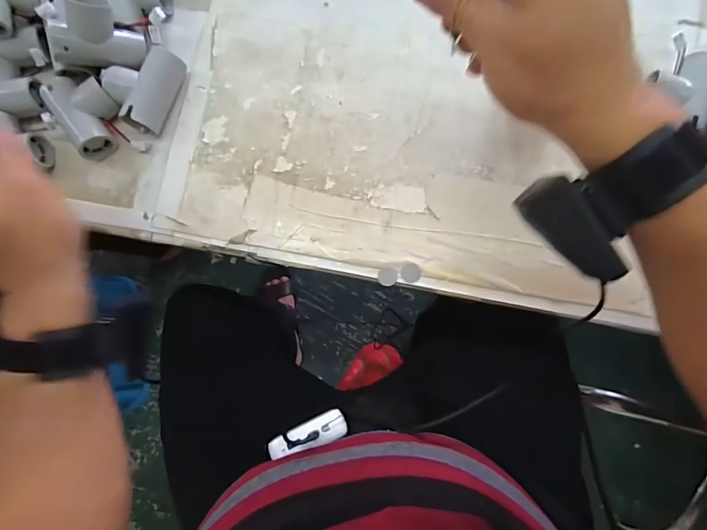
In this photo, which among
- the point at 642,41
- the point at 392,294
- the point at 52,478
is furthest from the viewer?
the point at 392,294

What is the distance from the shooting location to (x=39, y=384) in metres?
0.30

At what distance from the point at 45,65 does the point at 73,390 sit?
31.5 cm

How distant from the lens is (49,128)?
39.6 cm

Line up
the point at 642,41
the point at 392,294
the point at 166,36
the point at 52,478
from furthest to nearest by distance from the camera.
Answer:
the point at 392,294 → the point at 166,36 → the point at 642,41 → the point at 52,478

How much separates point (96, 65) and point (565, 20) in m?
0.40

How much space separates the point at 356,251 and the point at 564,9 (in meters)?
0.23

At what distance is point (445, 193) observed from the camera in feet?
1.21

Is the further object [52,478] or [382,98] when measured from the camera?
[382,98]

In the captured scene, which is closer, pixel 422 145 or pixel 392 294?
pixel 422 145

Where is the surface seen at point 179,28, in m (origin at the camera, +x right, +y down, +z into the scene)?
(-0.175, -0.239, 0.418)

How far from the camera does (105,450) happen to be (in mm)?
314

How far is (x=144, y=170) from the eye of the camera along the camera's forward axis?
40.4 cm

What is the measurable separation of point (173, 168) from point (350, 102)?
0.597ft

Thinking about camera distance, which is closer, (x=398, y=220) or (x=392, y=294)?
(x=398, y=220)

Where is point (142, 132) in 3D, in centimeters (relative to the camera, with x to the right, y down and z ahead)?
(-20.3, -12.9, 40.3)

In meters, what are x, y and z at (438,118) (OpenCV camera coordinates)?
(0.081, -0.139, 0.380)

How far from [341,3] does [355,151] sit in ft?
0.52

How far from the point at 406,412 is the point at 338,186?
23.9 centimetres

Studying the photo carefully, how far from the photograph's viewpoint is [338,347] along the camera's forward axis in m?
1.10

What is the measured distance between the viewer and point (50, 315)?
303mm

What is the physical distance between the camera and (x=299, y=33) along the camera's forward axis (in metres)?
0.41

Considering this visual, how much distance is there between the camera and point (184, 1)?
0.42 m
